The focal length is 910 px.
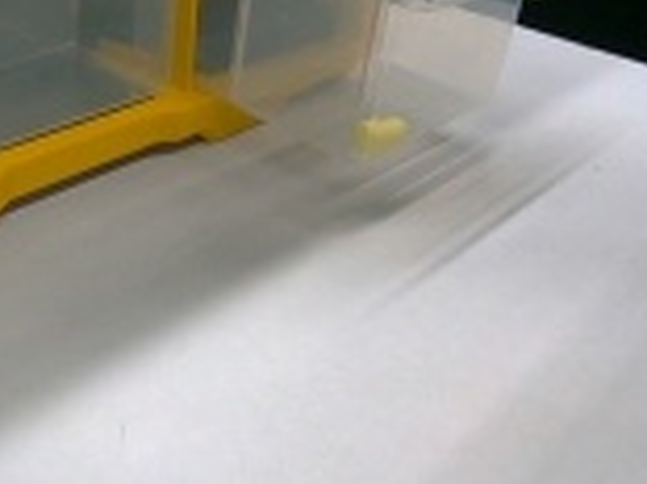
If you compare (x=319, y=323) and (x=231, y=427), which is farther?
(x=319, y=323)

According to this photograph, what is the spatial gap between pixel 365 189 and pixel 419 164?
41mm

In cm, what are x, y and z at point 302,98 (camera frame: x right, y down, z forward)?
(-0.9, -5.7, 35.1)

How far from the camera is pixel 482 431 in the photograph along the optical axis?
274 mm

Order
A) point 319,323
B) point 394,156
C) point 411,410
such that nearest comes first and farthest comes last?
point 411,410 < point 319,323 < point 394,156

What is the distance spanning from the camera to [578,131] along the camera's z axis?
47.5 centimetres

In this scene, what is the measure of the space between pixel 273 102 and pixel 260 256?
6.7 cm

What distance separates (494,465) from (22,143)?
19.9 cm

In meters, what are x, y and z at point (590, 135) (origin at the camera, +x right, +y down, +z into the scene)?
(0.137, -0.056, 0.474)

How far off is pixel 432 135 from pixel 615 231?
4.06 inches

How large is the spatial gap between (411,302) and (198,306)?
2.95 inches

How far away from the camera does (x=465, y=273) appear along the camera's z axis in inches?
13.64

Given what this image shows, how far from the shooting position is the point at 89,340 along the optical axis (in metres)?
0.282

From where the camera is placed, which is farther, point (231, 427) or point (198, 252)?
point (198, 252)

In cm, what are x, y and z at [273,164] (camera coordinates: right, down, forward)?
(-2.3, -3.5, 39.9)

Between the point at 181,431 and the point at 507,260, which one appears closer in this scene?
the point at 181,431

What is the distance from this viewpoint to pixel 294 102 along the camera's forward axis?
35.4cm

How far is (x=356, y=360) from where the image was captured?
0.960ft

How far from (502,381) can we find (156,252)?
128mm

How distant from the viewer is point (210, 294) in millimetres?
311

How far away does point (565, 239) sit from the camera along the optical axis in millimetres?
377

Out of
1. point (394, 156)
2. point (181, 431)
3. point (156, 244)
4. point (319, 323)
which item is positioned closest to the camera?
point (181, 431)

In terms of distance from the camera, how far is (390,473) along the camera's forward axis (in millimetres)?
254
